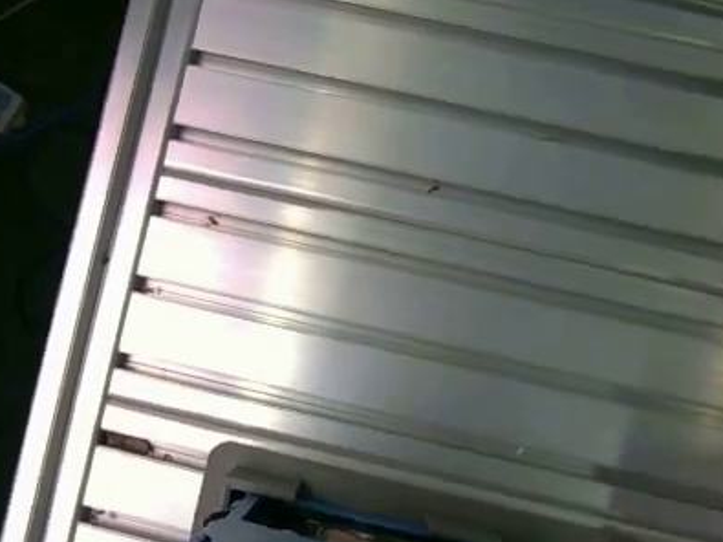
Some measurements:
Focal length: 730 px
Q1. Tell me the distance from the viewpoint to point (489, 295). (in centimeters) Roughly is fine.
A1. I'd say 36 cm.

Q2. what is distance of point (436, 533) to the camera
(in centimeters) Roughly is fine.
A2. It's 32 cm away.

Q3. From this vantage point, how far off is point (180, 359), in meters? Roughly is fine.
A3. 0.36 m from the camera.

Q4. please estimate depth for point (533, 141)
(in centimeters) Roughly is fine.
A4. 37 cm.

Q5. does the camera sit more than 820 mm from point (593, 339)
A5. No

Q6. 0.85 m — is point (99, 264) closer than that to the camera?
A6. Yes

